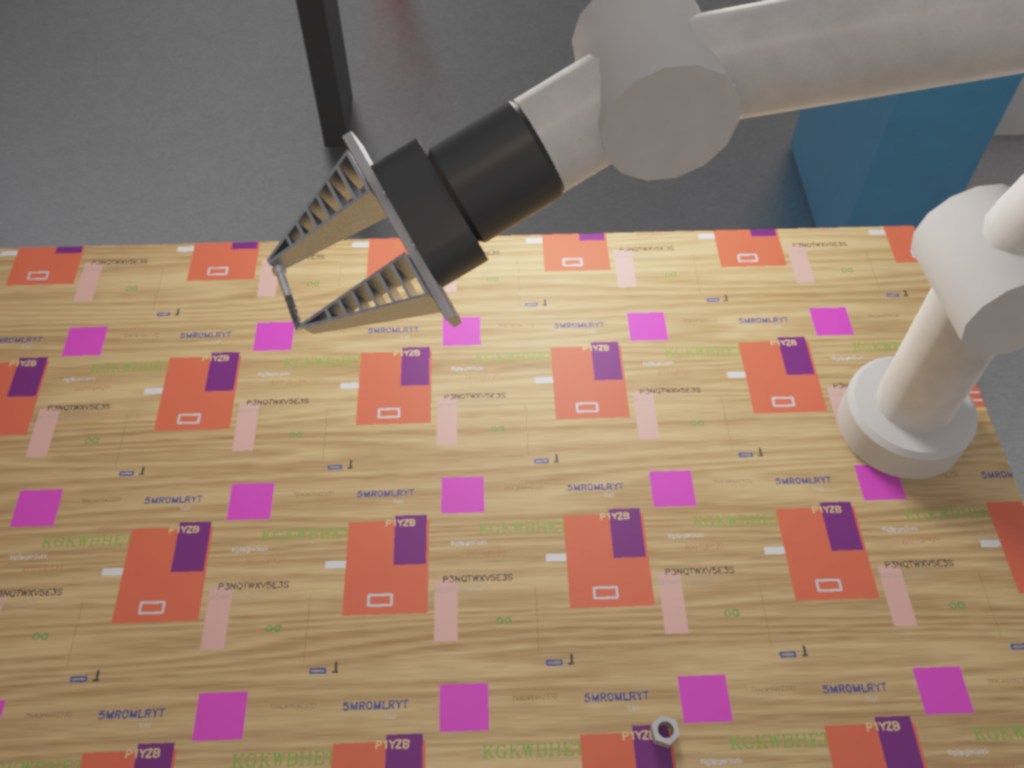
lens-to-bolt at [286, 291] distance (cm) ... 52.0
point [803, 732] range from camera (cm) ... 60.8
estimated depth of the nut at [668, 723] (cm) ... 60.5
camera depth of point [936, 382] (cm) ... 65.2
